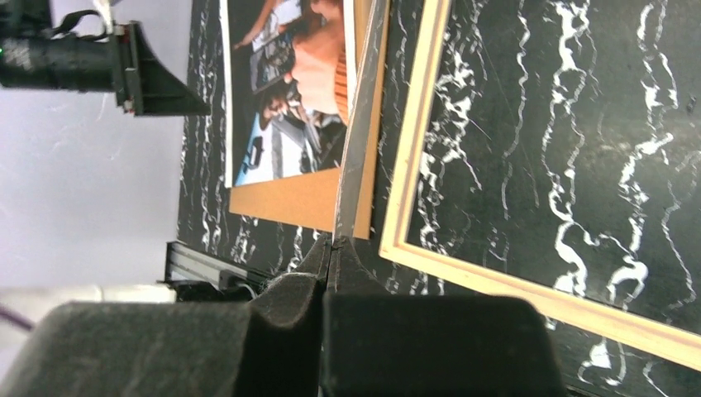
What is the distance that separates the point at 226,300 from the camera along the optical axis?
535 mm

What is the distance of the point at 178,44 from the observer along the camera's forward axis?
2.439 feet

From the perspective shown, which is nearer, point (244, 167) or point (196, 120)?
point (244, 167)

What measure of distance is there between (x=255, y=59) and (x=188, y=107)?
20.3 centimetres

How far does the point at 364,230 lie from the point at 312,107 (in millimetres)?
194

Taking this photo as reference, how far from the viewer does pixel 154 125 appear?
72.4 cm

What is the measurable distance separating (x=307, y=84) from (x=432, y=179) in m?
0.243

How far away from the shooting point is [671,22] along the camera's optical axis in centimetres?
27.1

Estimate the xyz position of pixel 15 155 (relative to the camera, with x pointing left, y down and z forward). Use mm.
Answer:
(541, -75, 572)

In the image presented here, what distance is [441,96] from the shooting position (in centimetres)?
38.9

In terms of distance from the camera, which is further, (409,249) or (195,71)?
(195,71)

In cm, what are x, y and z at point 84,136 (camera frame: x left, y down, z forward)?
(48.0, -11.9, 63.9)

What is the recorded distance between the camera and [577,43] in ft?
1.016

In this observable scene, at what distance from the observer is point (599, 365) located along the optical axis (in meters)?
0.296

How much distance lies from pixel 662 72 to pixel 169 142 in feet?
2.571

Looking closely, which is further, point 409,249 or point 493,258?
point 409,249

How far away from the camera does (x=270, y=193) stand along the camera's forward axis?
56.2 cm
